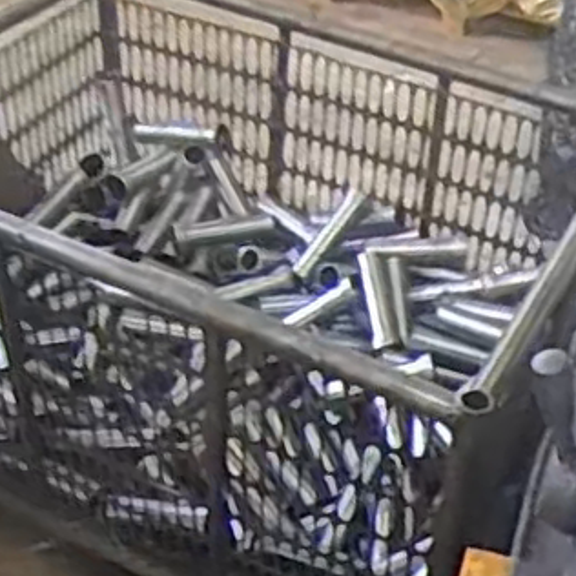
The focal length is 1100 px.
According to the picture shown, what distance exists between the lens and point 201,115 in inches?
79.42

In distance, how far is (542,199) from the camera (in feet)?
5.954

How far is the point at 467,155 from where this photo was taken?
182.9cm

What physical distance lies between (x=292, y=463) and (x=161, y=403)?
0.904 feet

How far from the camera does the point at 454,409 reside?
1157mm

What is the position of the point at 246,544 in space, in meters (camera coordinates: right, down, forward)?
(-0.058, 0.362, 1.534)

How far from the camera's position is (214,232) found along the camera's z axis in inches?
75.67

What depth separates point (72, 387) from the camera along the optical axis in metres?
1.728

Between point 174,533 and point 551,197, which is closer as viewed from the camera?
point 174,533

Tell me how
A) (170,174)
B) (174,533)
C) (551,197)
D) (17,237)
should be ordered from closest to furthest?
(17,237) → (174,533) → (551,197) → (170,174)

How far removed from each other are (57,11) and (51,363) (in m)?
0.580

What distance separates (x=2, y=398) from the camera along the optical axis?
173.1 centimetres

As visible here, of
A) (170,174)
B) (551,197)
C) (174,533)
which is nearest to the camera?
(174,533)

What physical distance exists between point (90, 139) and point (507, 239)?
777 mm

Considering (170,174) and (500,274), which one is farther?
(170,174)

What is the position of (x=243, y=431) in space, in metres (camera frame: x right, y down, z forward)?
(-0.065, 0.209, 1.596)

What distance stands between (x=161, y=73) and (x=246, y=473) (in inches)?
31.35

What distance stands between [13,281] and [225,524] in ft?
1.649

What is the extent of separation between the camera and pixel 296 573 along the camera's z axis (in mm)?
1513

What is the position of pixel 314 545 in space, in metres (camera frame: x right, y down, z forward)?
(0.036, 0.357, 1.498)

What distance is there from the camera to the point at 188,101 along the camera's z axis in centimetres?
199.0

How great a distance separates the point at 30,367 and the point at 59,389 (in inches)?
2.26
